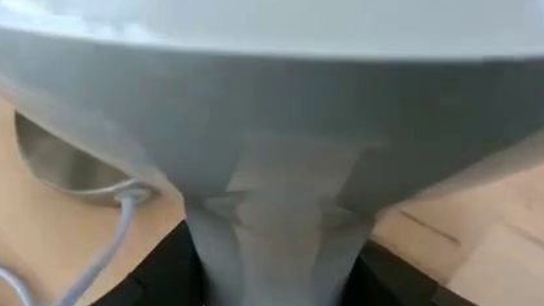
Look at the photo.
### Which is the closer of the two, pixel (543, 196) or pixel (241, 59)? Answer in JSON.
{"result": "pixel (241, 59)"}

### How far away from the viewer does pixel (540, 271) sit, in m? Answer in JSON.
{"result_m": 0.134}

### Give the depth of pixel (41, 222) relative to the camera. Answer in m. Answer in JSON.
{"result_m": 0.191}

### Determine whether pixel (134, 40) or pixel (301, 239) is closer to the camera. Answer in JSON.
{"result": "pixel (134, 40)"}

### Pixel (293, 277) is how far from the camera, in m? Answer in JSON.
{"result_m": 0.072}

